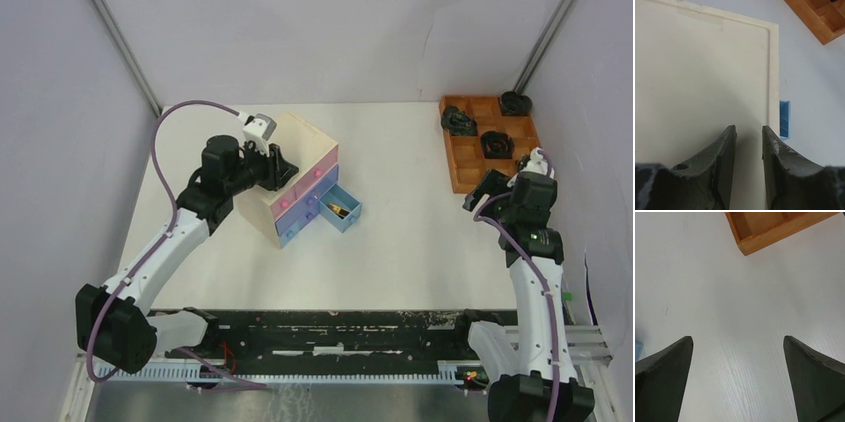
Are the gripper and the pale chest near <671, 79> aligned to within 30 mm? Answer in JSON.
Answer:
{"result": false}
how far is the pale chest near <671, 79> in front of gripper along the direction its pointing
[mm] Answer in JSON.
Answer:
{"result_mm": 38}
